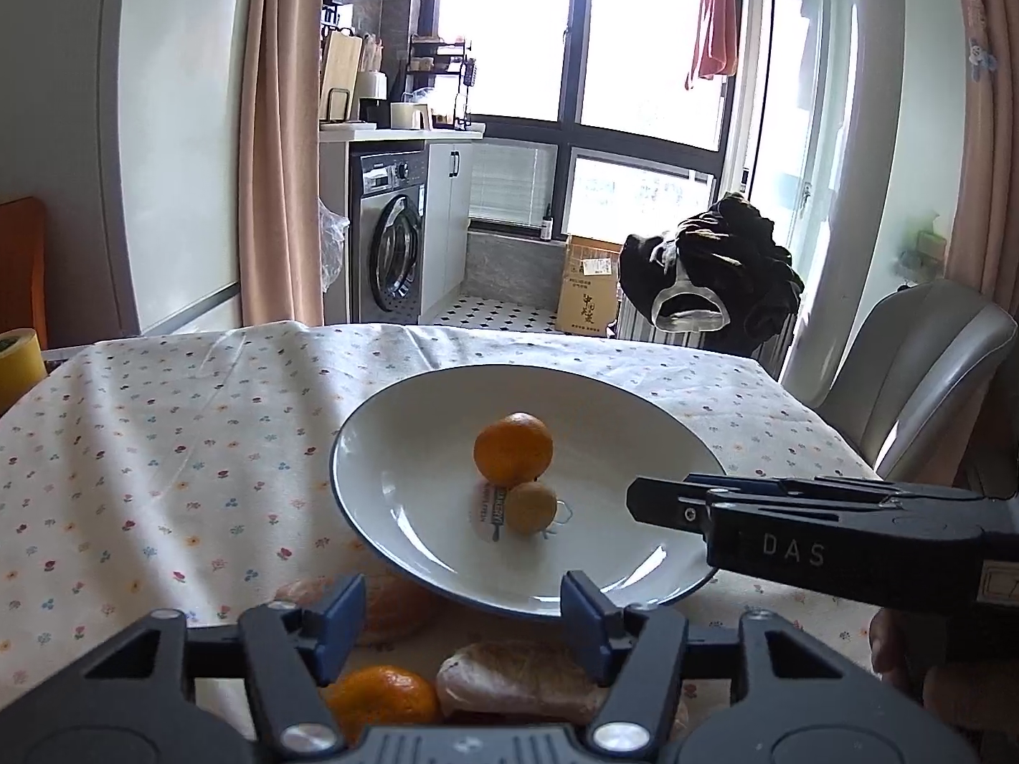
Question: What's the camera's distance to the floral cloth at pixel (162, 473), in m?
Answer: ~0.288 m

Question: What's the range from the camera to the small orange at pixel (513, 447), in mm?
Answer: ~274 mm

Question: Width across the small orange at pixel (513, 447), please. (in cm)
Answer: ~4.3 cm

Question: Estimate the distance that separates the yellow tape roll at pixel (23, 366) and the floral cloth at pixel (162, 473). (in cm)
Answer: ~22.3 cm

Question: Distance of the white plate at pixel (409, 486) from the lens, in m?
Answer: ~0.282 m

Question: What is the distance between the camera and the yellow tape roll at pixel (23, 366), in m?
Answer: ~0.339 m

